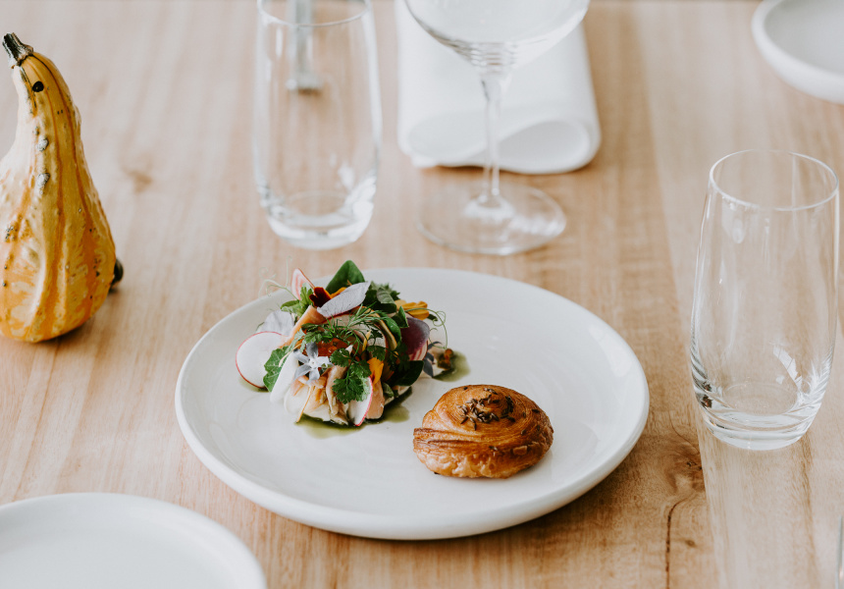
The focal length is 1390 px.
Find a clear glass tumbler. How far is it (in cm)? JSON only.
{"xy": [764, 297], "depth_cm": 68.7}
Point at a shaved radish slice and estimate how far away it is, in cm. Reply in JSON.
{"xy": [256, 355], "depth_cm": 77.5}
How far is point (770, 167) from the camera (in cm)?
72.9
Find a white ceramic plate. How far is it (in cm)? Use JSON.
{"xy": [384, 450], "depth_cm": 73.3}
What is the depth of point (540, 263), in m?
0.937
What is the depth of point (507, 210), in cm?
99.6
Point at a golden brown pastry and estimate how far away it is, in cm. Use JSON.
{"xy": [483, 433], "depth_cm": 69.6}
